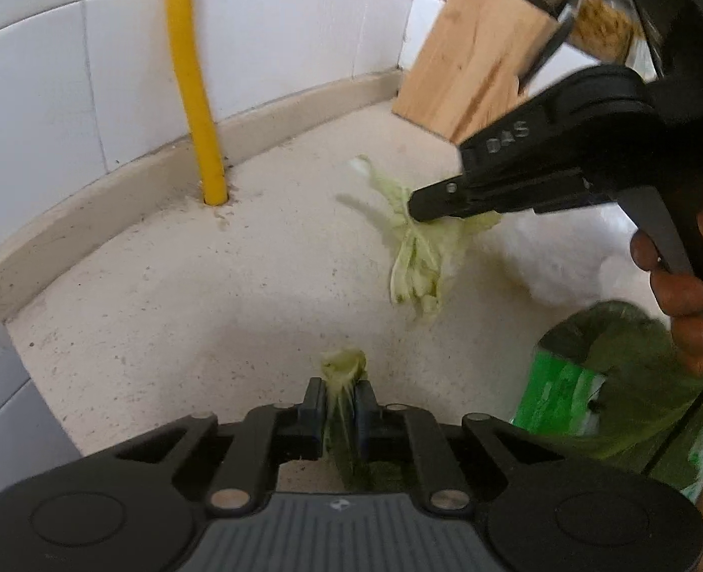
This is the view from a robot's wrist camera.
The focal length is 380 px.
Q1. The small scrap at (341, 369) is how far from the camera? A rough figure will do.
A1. About 13 centimeters

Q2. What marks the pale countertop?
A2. It has small dark specks scattered over it.

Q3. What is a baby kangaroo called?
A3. A joey

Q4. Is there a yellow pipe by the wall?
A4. Yes, a yellow pipe runs down near the wall.

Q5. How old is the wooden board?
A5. I can't tell the board's age from a photo.

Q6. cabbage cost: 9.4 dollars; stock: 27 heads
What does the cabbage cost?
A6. 9.4 dollars

